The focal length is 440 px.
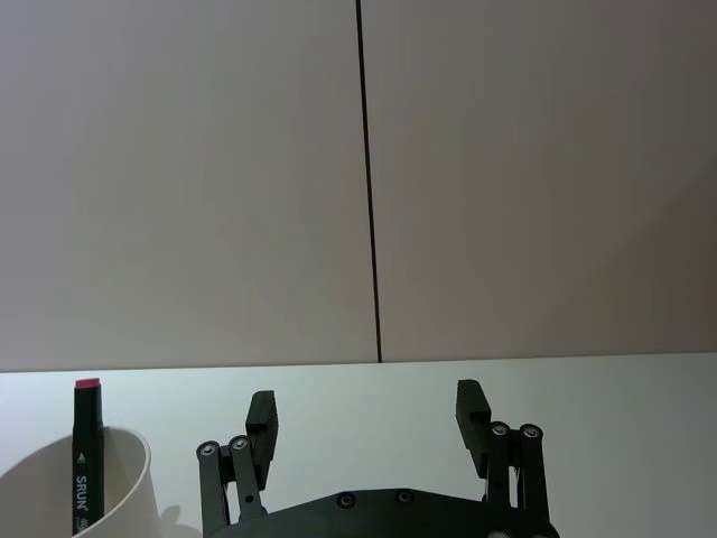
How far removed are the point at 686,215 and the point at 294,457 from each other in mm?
459

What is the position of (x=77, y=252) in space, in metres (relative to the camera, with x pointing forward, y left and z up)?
(0.502, 0.319, 0.019)

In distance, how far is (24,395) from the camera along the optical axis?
1.723ft

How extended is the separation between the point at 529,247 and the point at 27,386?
2.035ft

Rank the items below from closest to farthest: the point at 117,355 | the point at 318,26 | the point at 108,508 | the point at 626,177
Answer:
the point at 108,508
the point at 318,26
the point at 626,177
the point at 117,355

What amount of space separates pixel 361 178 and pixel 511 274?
0.196 meters

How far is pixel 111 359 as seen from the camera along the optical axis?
56.0 centimetres

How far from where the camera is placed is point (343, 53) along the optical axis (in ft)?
1.324

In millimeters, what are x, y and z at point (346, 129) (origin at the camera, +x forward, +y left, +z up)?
(432, 9, 137)

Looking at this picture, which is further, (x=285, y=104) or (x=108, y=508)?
(x=285, y=104)

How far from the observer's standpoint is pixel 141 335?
54.5cm

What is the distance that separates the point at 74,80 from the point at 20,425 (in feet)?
1.212

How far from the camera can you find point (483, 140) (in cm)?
42.7

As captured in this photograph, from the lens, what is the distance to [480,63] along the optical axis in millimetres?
399

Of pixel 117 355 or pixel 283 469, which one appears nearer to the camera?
pixel 283 469

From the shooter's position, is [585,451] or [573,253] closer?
[585,451]

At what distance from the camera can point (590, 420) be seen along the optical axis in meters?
0.439

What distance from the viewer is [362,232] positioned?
476 mm

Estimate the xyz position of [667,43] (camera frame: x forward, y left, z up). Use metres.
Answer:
(0.380, -0.270, 0.197)

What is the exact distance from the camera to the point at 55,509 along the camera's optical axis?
0.922 ft

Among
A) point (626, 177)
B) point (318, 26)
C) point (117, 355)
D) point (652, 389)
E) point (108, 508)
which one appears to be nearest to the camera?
point (108, 508)

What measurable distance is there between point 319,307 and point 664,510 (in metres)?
0.367

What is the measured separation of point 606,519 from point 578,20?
41.7cm
